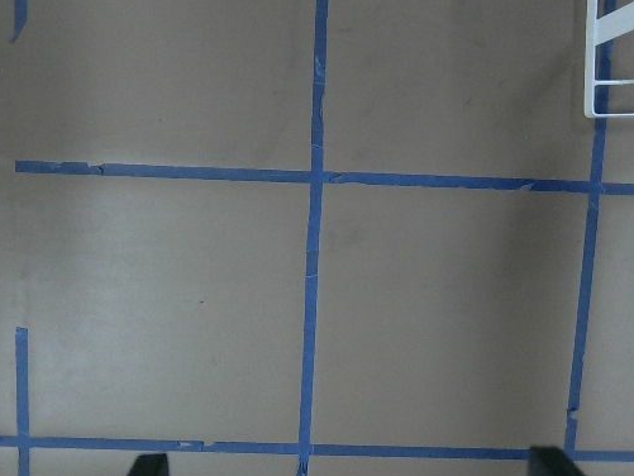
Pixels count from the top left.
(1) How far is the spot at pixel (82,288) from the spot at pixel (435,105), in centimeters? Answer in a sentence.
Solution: The straight-line distance between the spot at pixel (82,288) and the spot at pixel (435,105) is 33.5 cm.
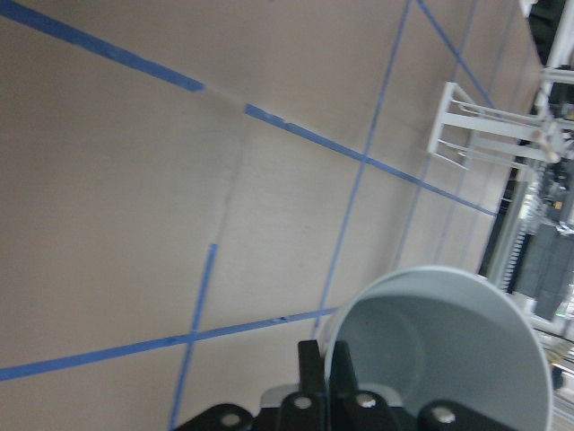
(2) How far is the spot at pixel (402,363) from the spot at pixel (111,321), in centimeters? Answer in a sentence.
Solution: The straight-line distance between the spot at pixel (402,363) and the spot at pixel (111,321) is 22.6 cm.
